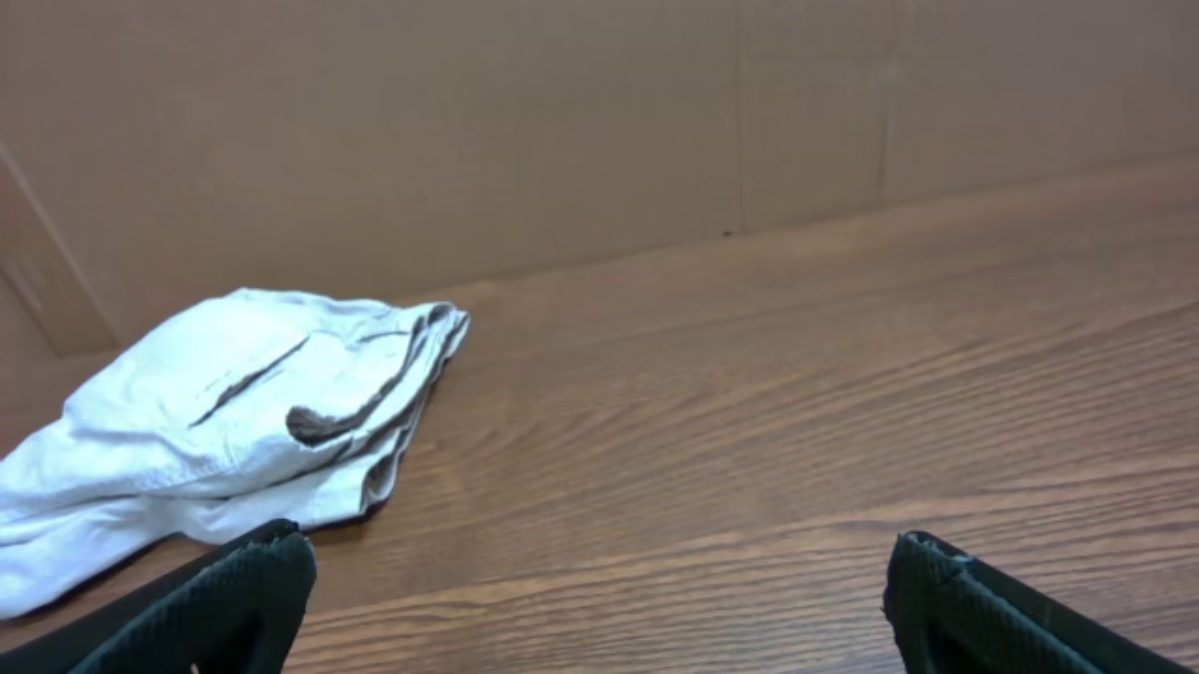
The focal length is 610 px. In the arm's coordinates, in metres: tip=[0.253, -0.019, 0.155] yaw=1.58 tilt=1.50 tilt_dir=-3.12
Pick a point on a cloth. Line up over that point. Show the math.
Cloth: pixel (238, 427)
Going straight down, the gripper lands: below the image
Offset right in the image ≈ -0.209 m
Offset up in the image ≈ 0.188 m
Image right, in the arm's axes = (cos(yaw), sin(yaw)) = (cos(1.58), sin(1.58)) = (-0.009, 1.000)
Image up, in the arm's axes = (-sin(yaw), cos(yaw)) = (-1.000, -0.009)
Move = offset right × image right + offset up × image up = -0.209 × (-0.009, 1.000) + 0.188 × (-1.000, -0.009) = (-0.186, -0.211) m
New position = tip + move = (0.253, -0.019) + (-0.186, -0.211) = (0.067, -0.230) m
Distance to move = √((-0.186)² + (-0.211)²) = 0.281 m
Lined up before moving (within 0.02 m)? 0.281 ≥ 0.02, so no
